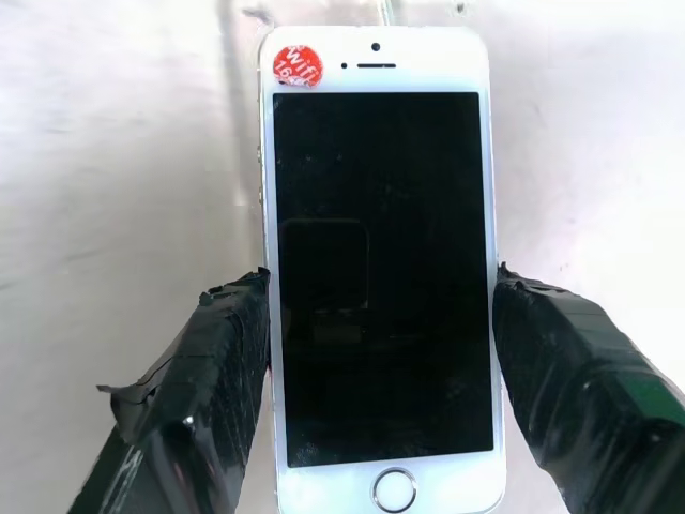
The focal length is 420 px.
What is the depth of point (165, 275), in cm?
11.8
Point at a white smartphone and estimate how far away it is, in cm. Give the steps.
Position in the image: (377, 268)
Edges: (270, 275), (496, 265)
Size in pixels = √((496 - 270)² + (275 - 265)²) = 226 px
Actual size ≈ 5.2 cm
Depth = focal length · actual size / size in pixels = 420 · 5.2 / 226 = 9.7 cm
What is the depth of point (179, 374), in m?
0.06
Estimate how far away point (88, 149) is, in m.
0.12
